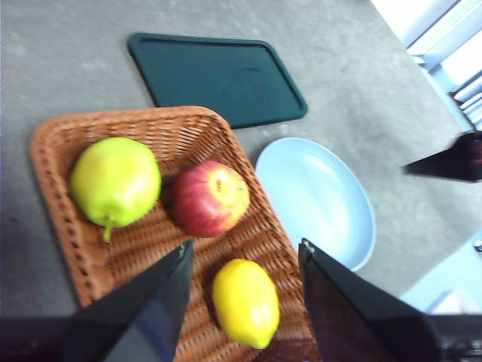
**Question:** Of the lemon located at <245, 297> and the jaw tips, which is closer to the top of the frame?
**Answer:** the jaw tips

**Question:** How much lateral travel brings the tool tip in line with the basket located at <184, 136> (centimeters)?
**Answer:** 7.0 centimeters left

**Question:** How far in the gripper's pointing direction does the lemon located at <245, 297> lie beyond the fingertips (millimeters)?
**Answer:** 130 millimeters

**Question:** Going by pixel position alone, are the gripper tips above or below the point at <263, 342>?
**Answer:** above

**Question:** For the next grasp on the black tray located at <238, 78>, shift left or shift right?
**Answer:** left

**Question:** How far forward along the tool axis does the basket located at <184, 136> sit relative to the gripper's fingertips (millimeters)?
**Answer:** 268 millimeters

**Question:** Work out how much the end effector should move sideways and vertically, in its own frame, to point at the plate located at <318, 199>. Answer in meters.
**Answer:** 0.105 meters right, then 0.127 meters down

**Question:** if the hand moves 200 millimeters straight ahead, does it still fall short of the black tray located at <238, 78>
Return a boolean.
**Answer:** true

